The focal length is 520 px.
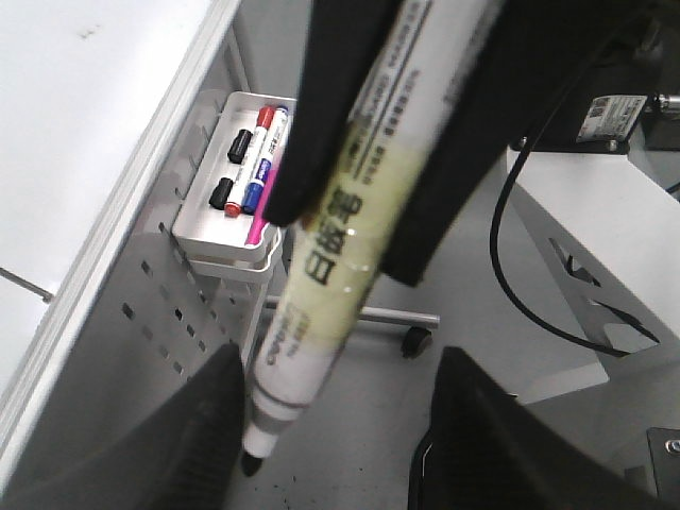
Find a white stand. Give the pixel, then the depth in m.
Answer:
[595,235], 0.444 m

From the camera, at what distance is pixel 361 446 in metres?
1.04

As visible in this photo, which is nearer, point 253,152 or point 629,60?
point 629,60

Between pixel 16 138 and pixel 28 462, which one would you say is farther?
pixel 16 138

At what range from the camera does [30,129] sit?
295mm

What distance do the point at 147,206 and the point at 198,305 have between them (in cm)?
25.4

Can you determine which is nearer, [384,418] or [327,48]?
[327,48]

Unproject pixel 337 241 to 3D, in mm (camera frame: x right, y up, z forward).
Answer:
(-1, -1, 95)

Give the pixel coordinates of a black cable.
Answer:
(508, 290)

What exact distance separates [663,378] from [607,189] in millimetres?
168

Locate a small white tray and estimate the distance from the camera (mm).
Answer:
(218, 225), 512 mm

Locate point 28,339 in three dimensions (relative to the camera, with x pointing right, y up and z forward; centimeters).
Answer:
(-15.3, -5.2, 26.0)

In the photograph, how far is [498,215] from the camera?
41.7cm

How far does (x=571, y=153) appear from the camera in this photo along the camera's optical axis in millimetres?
463

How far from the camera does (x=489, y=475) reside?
3.22 inches

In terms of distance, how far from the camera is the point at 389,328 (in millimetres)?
1182

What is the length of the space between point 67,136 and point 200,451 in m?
0.28

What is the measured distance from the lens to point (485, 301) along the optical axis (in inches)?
47.82

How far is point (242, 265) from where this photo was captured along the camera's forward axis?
514 millimetres

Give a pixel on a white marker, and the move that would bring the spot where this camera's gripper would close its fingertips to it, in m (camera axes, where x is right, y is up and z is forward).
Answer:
(330,267), offset (-0.001, 0.027, -0.020)

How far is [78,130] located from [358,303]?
0.27m
